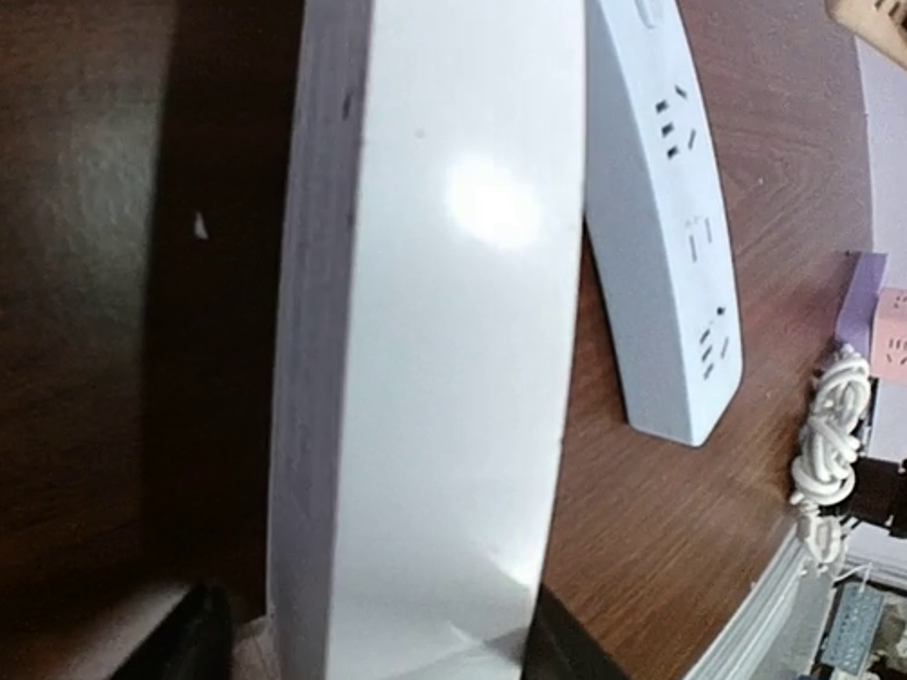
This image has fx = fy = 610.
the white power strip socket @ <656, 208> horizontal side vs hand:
Right.
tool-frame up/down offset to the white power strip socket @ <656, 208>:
Up: 0.049 m.
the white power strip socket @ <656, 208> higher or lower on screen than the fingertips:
Higher.
